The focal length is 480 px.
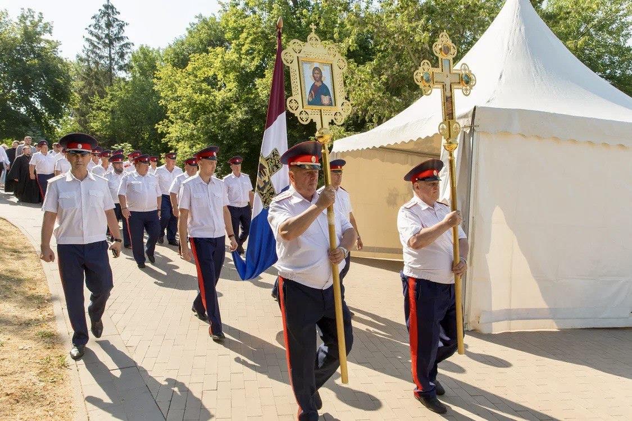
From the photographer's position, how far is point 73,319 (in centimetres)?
469

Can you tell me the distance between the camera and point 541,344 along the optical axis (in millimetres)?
5613

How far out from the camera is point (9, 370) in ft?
14.0

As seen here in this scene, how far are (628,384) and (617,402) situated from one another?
1.85 ft

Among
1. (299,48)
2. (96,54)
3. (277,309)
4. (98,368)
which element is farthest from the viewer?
(96,54)

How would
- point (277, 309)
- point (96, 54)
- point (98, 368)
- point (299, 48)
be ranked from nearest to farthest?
point (299, 48), point (98, 368), point (277, 309), point (96, 54)

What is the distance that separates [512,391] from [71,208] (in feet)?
14.8

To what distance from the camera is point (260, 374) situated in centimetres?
452

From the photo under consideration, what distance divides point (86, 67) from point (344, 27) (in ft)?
123

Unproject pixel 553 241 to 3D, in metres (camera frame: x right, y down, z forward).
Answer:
(3.02, 0.39, 6.08)

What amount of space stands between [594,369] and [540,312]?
3.96 feet

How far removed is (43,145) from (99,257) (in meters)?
11.6

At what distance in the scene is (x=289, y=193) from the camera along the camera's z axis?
343 centimetres

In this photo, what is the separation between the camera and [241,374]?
4480mm

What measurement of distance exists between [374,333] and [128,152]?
2793 cm

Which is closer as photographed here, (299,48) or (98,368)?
(299,48)

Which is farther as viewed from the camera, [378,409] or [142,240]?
[142,240]

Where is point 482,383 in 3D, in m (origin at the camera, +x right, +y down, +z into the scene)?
(1.56, 1.62, 4.46)

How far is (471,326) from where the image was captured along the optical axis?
589 centimetres

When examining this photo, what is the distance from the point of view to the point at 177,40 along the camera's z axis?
42875 mm

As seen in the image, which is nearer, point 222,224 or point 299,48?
point 299,48

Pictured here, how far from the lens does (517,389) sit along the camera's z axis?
14.3 feet

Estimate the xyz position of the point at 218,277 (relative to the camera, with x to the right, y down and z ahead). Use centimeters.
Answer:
(-118, 80, 574)
